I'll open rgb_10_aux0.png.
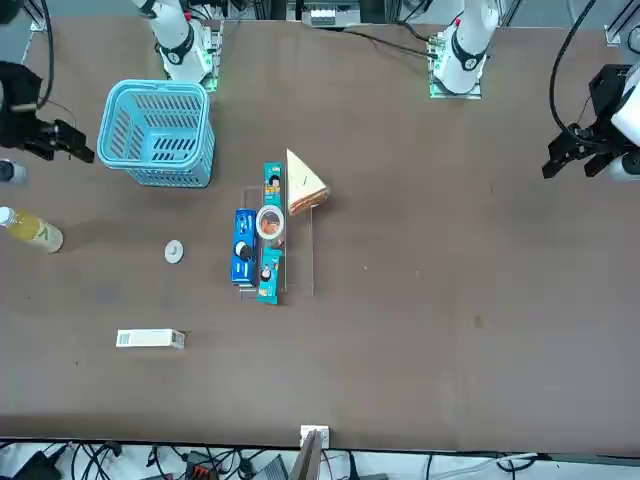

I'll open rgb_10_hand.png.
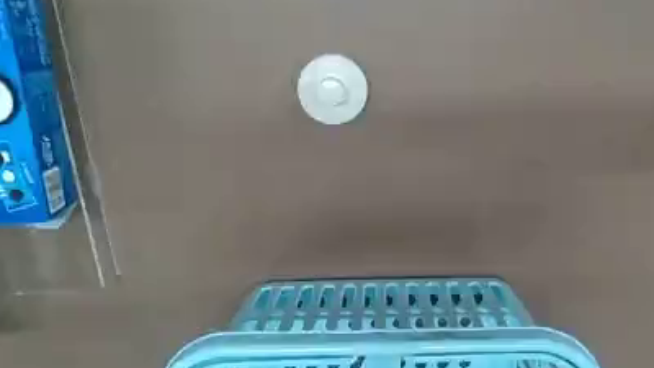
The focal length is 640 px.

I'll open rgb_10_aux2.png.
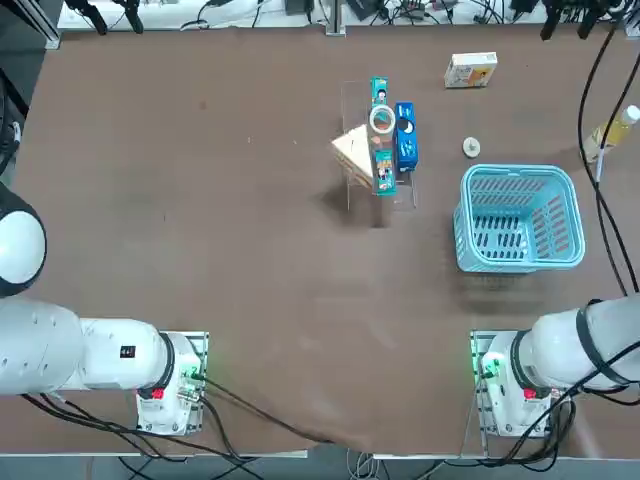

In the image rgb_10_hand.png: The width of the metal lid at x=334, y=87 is 62 mm.
